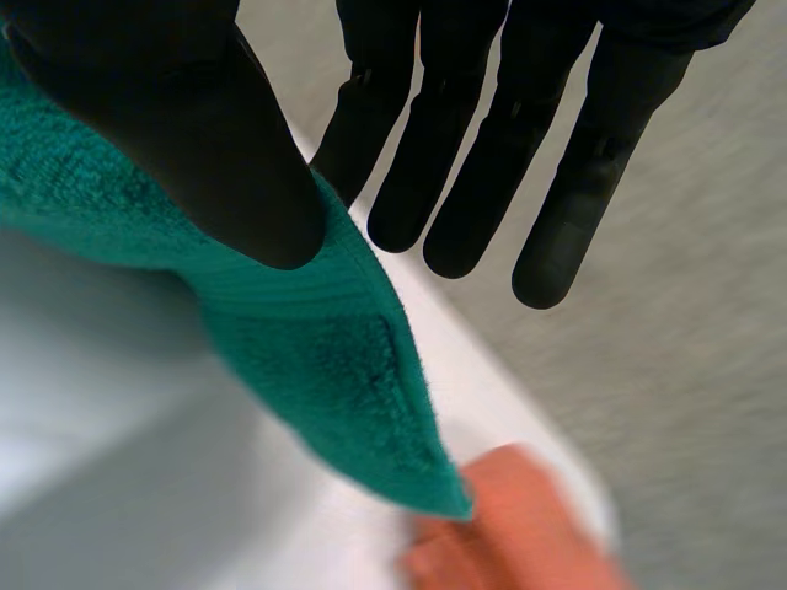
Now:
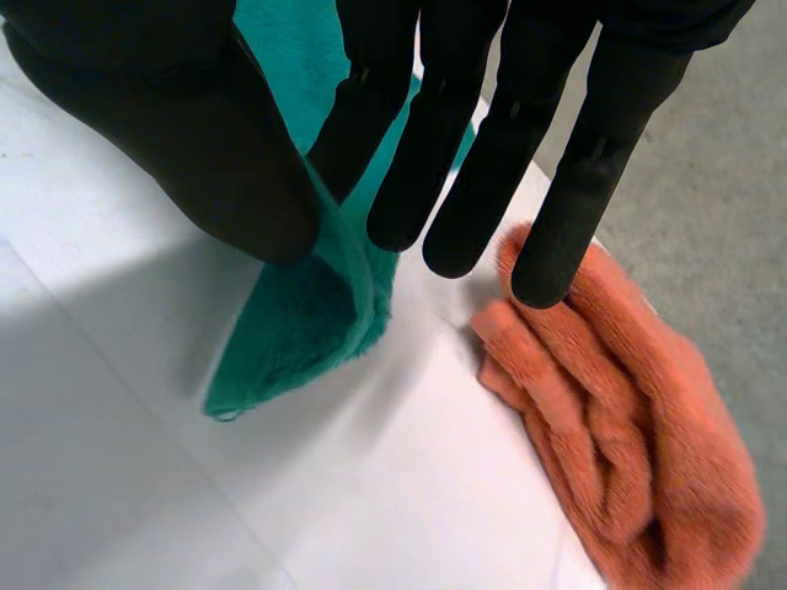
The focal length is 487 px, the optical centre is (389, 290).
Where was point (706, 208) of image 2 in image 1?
[622, 382]
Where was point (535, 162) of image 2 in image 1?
[475, 338]
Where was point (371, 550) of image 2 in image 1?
out of view
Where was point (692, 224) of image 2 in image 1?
[612, 395]
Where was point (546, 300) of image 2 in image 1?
on the gripper
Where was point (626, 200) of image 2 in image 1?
[555, 372]
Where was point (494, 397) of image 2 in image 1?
out of view
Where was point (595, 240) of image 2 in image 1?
[532, 405]
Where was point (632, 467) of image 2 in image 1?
out of view
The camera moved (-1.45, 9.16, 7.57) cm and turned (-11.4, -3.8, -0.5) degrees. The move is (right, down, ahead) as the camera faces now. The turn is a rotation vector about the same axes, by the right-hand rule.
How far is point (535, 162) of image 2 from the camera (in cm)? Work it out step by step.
Same point in image 1: (475, 338)
Lens distortion: small
With the camera's turn undone = (475, 338) rotated by (11.4, 3.8, 0.5) degrees = (509, 242)
Parallax in y = 242 - 162 = 80 px
Pixels from centre = 242 - 290 = -48 px
Depth = (focal length * move down - pixels from centre * move ahead) / parallax = (487 * 9.16 - (-48) * 7.57) / 80 = (4460.92 - (-363.36)) / 80 = 4824.28 / 80 = 60.3 cm
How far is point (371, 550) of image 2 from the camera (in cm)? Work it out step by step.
Same point in image 1: out of view, so can't triangulate
Depth ≈ 17.4 cm
